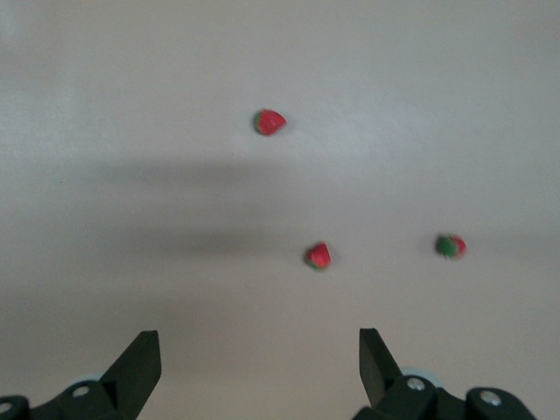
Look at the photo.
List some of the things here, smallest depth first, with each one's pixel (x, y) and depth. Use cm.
- red strawberry: [266, 122], 41.9 cm
- red strawberry: [449, 246], 44.4 cm
- red strawberry: [318, 257], 45.0 cm

